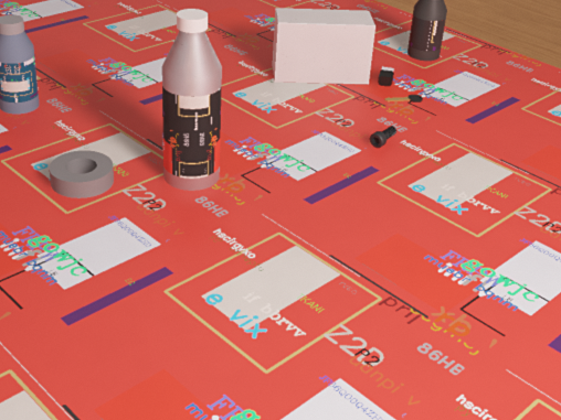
The depth of the spot at [383, 81] exceeds that of the bottle seen at [14, 66] by 151 mm.
The depth of the bolt seen at [382, 137] exceeds that of the spot at [212, 109] by 130 mm.
From the camera's viewpoint, the farther of the spot at [36, 98] and the spot at [265, 25] is the spot at [265, 25].
Depth comparison of the spot at [92, 17] and the spot at [319, 51]: the farther is the spot at [92, 17].
